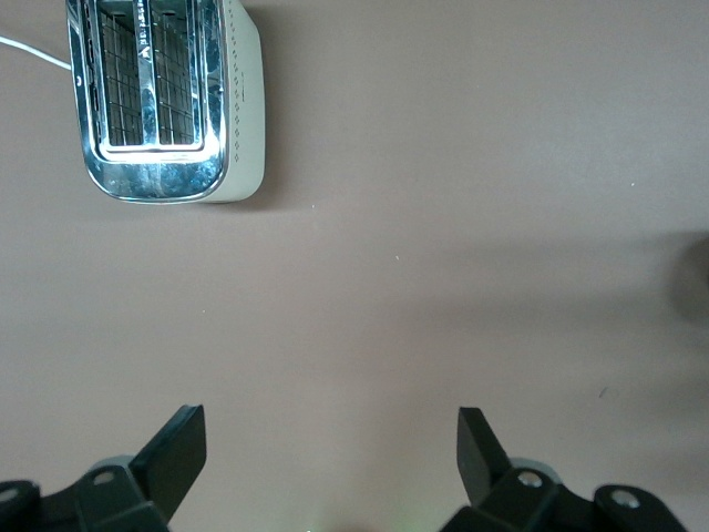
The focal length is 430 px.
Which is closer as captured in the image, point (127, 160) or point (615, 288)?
point (127, 160)

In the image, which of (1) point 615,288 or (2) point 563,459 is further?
(2) point 563,459

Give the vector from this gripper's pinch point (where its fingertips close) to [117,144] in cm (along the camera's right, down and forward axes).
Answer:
(-23.8, -19.3, 27.6)

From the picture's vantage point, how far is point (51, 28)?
1.917 feet

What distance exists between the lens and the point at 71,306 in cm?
64.6

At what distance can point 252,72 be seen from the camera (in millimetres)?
514

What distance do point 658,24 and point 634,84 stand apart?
0.253 feet

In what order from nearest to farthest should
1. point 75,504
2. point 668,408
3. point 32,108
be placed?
point 75,504
point 32,108
point 668,408

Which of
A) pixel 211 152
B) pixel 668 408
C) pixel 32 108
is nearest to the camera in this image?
pixel 211 152

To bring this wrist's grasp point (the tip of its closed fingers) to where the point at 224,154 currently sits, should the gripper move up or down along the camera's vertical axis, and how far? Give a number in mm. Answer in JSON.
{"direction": "up", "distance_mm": 180}

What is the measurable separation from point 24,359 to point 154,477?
719 mm

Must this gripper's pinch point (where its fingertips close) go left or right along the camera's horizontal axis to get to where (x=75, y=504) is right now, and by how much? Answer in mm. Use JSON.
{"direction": "left", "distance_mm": 57}

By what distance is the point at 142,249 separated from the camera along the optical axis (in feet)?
2.066

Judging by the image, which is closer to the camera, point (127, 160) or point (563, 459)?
point (127, 160)

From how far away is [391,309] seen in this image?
63.3cm

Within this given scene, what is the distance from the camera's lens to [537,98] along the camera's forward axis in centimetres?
58.0

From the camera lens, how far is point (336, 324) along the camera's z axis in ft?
2.095

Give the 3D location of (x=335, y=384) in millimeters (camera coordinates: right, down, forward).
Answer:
(-35, 172, 653)

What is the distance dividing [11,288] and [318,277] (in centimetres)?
46.8

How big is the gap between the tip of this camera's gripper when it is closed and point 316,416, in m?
0.527

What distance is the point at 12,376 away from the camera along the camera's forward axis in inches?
26.25

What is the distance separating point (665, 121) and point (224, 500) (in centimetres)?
86.4

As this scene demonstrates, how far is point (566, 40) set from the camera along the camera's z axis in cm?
56.8

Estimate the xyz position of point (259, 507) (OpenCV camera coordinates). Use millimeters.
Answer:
(-159, 382, 690)

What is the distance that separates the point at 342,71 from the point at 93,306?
504 mm

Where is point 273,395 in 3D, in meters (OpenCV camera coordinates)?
(-0.130, 0.191, 0.659)

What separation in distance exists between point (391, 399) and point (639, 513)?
0.581 metres
